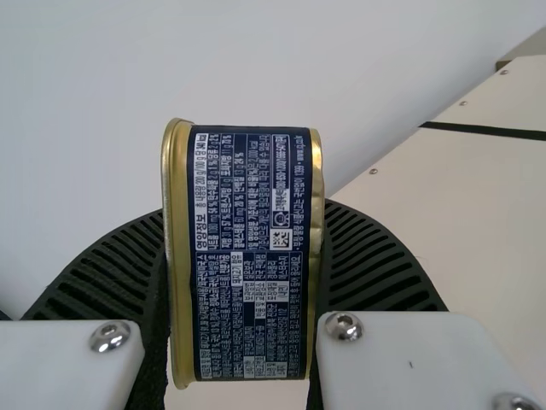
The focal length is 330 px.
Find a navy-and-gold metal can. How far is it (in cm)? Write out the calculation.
Position in the image: (243, 187)
Opposite edges: (240, 126), (251, 379)
Span in pixels = √((251 − 240)² + (379 − 126)²) = 253 px
Physical span ≈ 8.0 cm
Depth = focal length × physical span / span in pixels = 330 × 8.0 / 253 = 10.4 cm
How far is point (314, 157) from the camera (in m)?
0.099
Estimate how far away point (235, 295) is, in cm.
10.2
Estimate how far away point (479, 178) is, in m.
0.468
